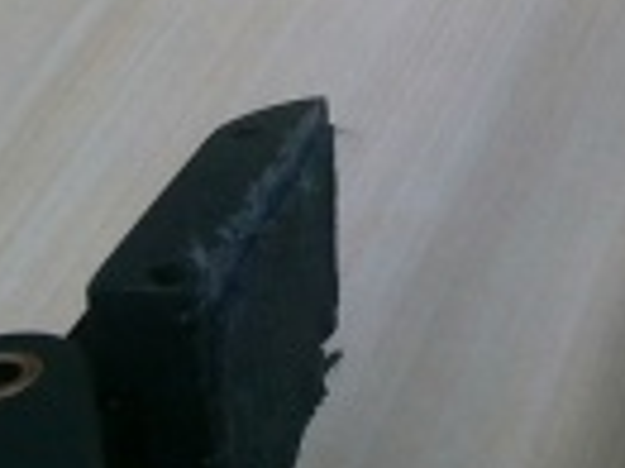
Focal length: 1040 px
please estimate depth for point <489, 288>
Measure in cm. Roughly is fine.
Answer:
18 centimetres.
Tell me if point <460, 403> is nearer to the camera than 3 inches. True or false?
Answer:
False.
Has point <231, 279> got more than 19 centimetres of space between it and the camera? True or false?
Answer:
False.
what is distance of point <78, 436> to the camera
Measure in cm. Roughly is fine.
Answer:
7 centimetres.
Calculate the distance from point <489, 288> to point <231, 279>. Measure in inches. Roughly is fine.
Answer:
4 inches.
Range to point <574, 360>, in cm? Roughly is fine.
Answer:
17 centimetres.
